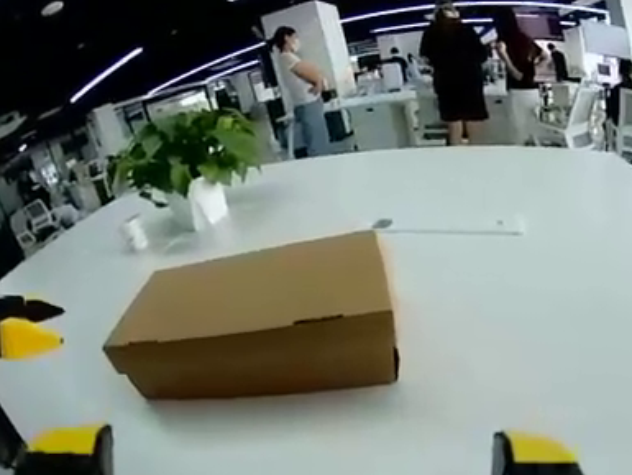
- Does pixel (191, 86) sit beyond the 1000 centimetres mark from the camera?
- No.
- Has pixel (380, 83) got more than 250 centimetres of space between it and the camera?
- Yes.
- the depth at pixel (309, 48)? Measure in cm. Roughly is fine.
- Approximately 512 centimetres.
